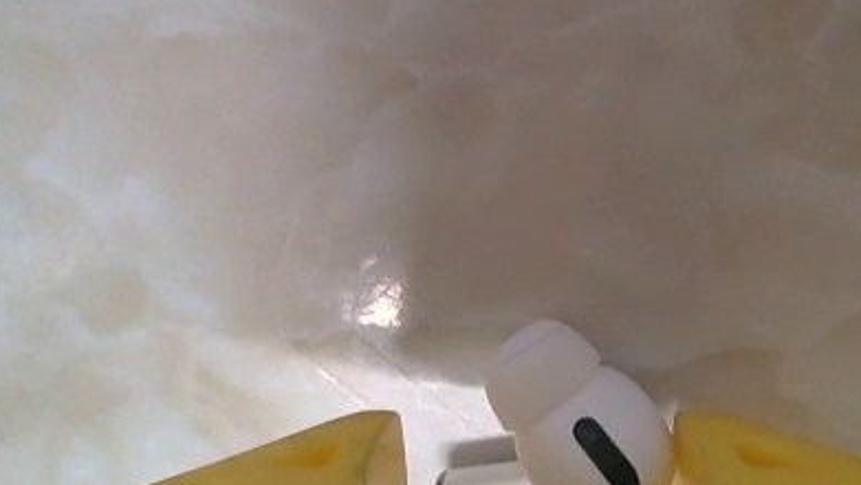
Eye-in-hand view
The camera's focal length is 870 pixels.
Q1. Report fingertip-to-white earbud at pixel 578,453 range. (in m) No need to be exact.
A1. 0.01 m

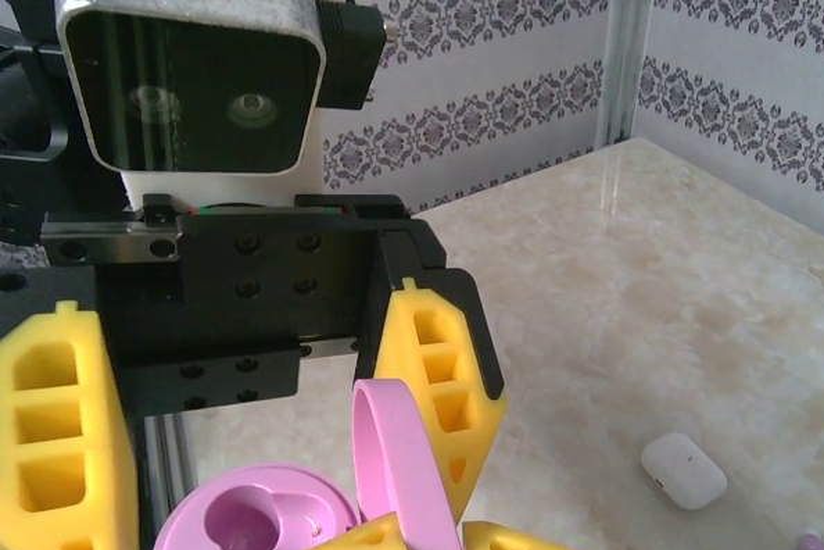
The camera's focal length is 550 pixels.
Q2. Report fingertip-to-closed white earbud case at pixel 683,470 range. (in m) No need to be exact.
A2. 0.37 m

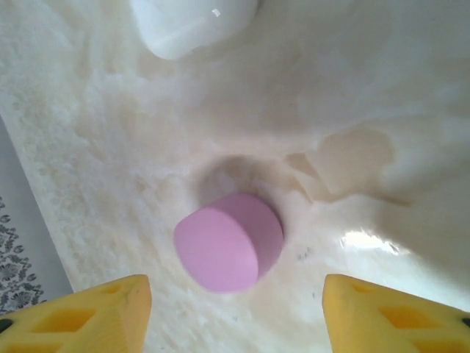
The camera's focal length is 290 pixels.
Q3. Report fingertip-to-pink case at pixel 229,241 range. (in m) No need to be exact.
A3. 0.03 m

